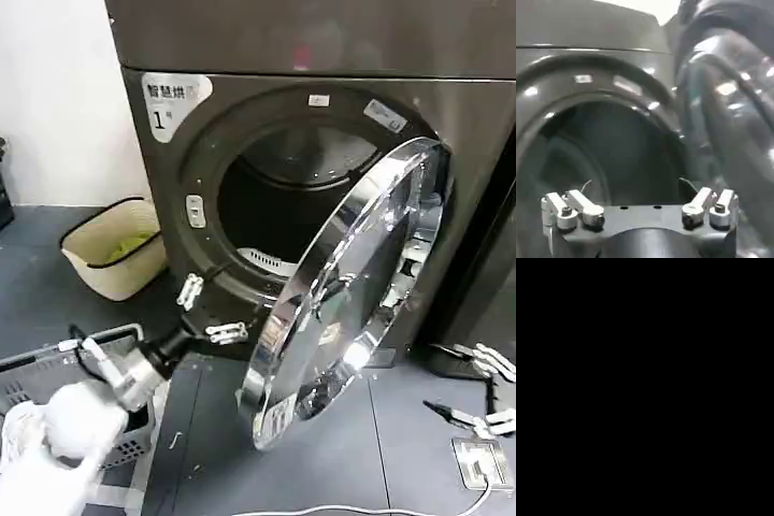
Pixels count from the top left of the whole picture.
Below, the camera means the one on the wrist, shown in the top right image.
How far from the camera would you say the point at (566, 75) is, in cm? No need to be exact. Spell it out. forty-four centimetres
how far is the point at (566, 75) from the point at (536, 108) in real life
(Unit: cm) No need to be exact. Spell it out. ten centimetres
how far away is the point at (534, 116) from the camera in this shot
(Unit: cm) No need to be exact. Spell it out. thirty-eight centimetres
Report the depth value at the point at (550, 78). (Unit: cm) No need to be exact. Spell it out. forty-two centimetres
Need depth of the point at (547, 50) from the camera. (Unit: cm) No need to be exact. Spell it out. forty-three centimetres
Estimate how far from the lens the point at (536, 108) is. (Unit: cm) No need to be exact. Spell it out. thirty-nine centimetres
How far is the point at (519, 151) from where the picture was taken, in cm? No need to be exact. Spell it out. thirty-five centimetres
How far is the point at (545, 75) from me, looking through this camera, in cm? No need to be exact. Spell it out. forty-one centimetres
